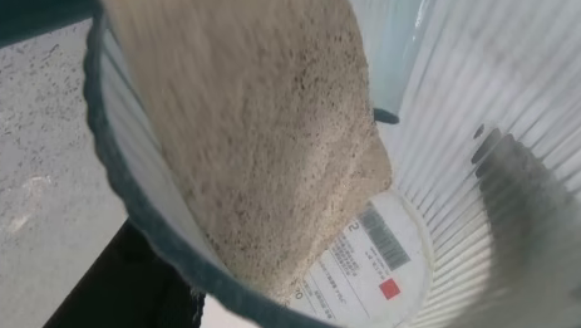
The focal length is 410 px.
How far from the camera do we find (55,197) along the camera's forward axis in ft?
1.142

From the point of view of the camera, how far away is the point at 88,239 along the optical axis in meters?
0.495

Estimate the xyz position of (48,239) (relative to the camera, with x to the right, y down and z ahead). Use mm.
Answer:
(-222, 69, 390)

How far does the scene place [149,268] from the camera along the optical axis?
8.1cm

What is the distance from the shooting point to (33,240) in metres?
0.363

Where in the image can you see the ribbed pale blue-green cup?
(523, 117)

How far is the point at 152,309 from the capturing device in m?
0.075

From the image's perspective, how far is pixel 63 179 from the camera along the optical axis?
0.338m

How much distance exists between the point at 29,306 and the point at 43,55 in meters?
0.346

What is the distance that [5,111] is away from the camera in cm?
22.8

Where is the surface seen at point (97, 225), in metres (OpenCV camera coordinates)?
(-0.223, 0.071, 0.488)

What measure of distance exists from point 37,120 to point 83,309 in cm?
22.5

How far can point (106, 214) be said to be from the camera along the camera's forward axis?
489 millimetres

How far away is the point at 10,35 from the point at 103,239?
0.515m
